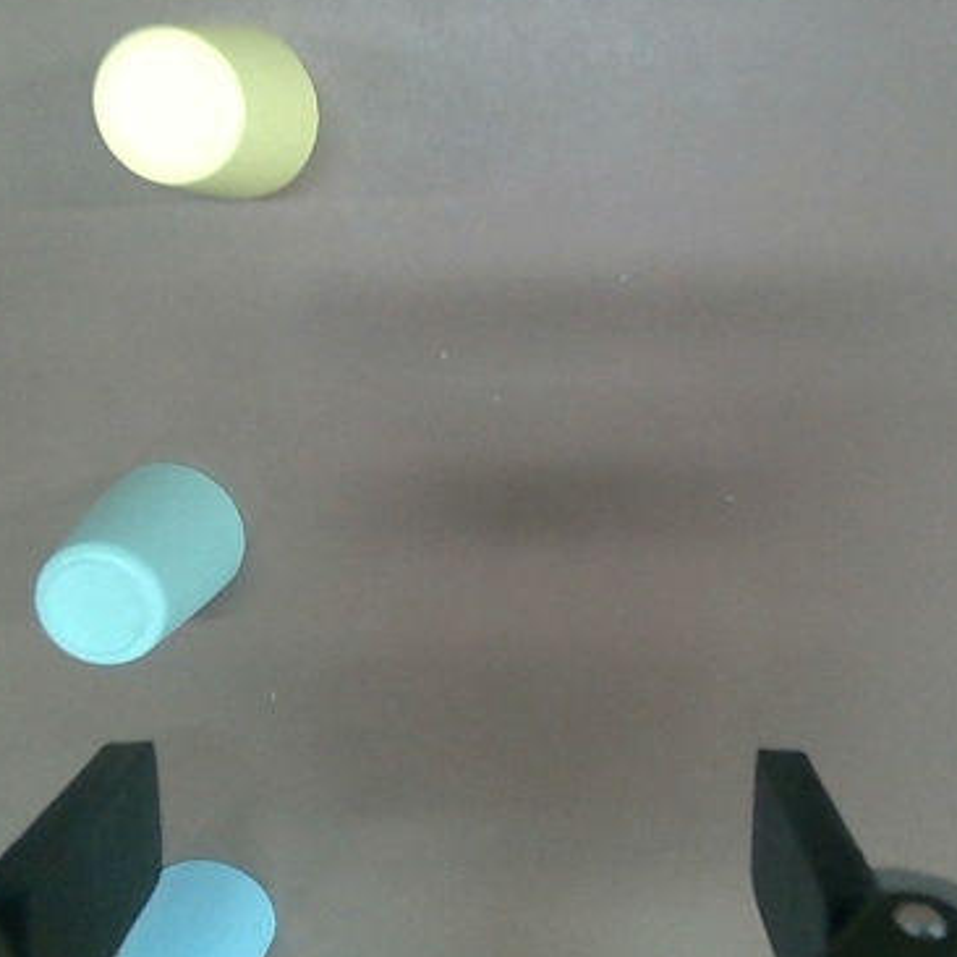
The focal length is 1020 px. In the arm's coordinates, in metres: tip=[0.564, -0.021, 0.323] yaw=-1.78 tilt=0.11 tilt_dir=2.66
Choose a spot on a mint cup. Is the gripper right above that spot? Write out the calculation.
Mint cup: pixel (158, 545)
Spot straight below the gripper: (524, 383)
Offset right in the picture ≈ -0.157 m
Offset up in the picture ≈ -0.057 m
Picture right, in the arm's axes = (cos(yaw), sin(yaw)) = (cos(-1.78), sin(-1.78)) = (-0.208, -0.978)
Picture up, in the arm's axes = (-sin(yaw), cos(yaw)) = (0.978, -0.208)
Move = offset right × picture right + offset up × picture up = -0.157 × (-0.208, -0.978) + (-0.057) × (0.978, -0.208) = (-0.023, 0.165) m
Target = tip + move = (0.564, -0.021) + (-0.023, 0.165) = (0.541, 0.144) m
Distance to move = √((-0.023)² + 0.165²) = 0.167 m
Lined up (within 0.02 m)? 0.167 ≥ 0.02, so no
